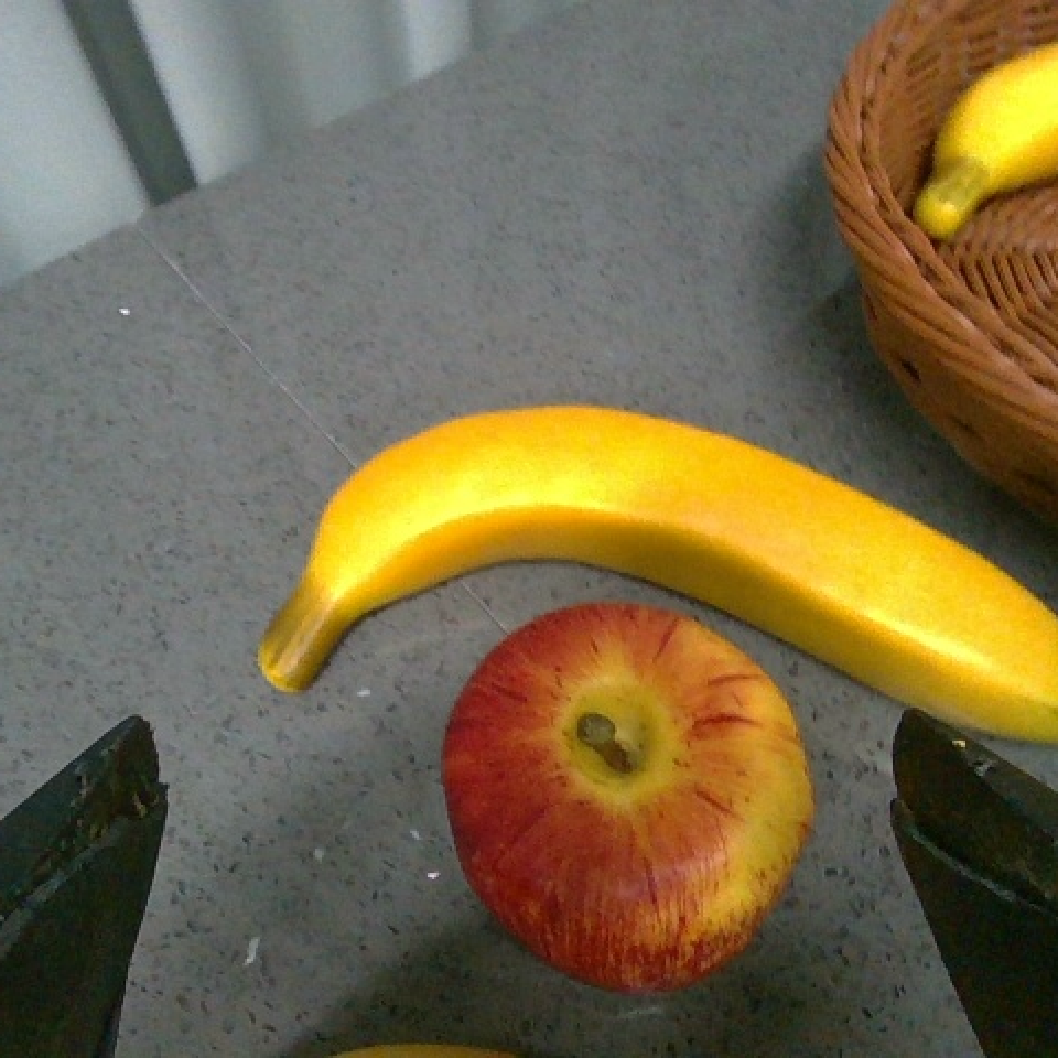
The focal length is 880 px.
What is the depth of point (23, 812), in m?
0.079
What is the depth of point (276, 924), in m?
0.199
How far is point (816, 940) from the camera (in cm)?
18.7
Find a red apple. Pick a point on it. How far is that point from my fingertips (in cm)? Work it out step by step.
Where the fingertips would meet: pixel (504, 728), depth ≈ 10.2 cm
Red apple: pixel (627, 790), depth ≈ 14.9 cm
Forward = object depth - fingertip depth = 14.9 - 10.2 = 4.7 cm
Right of the fingertips ≈ 2.5 cm
Down from the fingertips ≈ 2.1 cm
Straight-line distance = √(forward² + right² + down²) = √(4.7² + 2.5² + 2.1²) = 5.7 cm
